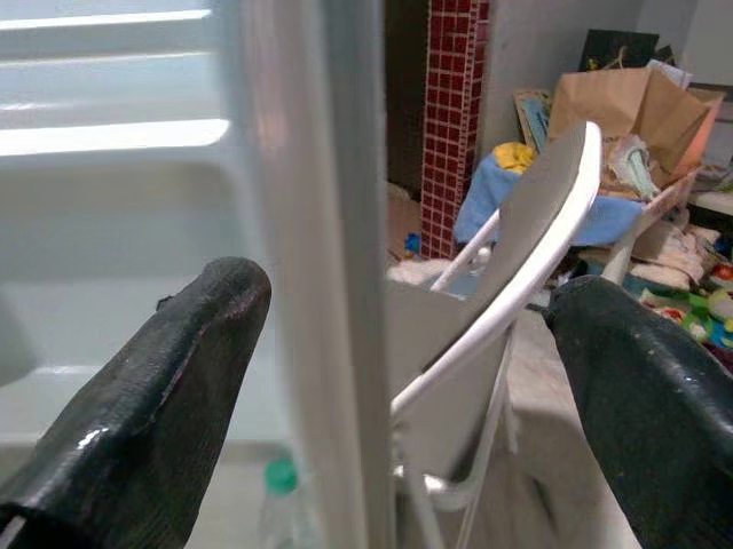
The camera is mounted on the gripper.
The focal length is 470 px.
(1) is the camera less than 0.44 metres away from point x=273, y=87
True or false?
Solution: true
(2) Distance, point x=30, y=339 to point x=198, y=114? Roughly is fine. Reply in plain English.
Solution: Measured in 3D, the distance from point x=30, y=339 to point x=198, y=114 is 0.27 metres.
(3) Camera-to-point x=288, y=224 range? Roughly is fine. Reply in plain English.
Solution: The depth of point x=288, y=224 is 0.24 metres.
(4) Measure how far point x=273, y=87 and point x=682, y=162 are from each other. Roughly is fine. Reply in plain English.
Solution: Measured point to point, point x=273, y=87 and point x=682, y=162 are 1.28 metres apart.
